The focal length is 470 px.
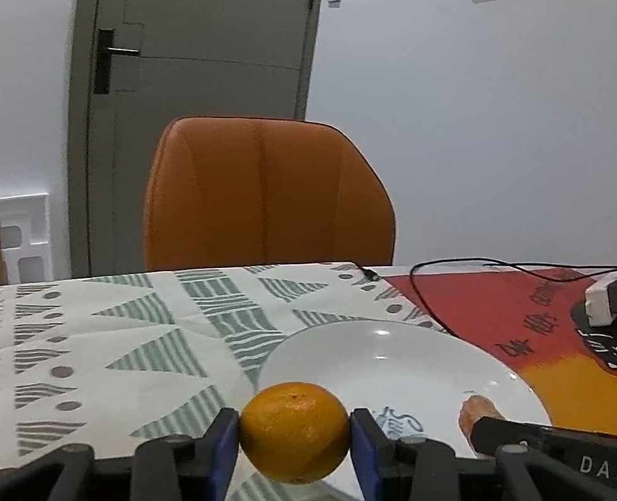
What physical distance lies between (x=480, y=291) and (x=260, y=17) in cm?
141.2

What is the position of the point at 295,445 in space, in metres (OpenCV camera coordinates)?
(-0.004, 0.059, 0.133)

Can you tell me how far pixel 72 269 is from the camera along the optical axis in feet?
5.14

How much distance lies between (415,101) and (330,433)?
1231 millimetres

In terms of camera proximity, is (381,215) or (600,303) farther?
(381,215)

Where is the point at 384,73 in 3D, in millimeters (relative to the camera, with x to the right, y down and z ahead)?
(229, -545, 1349)

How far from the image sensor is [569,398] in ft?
1.24

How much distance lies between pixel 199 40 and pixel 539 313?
1442 millimetres

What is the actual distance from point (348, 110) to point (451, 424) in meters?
1.36

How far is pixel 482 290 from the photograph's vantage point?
0.60 metres

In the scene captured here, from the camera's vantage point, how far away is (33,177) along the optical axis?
1404mm

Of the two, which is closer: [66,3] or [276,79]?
[66,3]

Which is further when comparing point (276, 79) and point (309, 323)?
point (276, 79)

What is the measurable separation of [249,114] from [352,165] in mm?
953

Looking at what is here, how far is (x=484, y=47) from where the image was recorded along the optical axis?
3.259ft

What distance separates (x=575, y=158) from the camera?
811 millimetres

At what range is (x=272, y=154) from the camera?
2.725 ft

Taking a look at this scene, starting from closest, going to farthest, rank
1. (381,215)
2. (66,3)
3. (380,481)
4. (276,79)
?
(380,481), (381,215), (66,3), (276,79)

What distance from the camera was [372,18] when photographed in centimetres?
137.1

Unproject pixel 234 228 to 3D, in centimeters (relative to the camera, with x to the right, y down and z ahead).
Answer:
(-12.3, -3.7, 78.1)

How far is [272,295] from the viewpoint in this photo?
48.2 centimetres

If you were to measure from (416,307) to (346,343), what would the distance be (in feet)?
0.48

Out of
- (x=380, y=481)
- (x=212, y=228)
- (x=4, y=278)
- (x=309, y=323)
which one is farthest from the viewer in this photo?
(x=4, y=278)
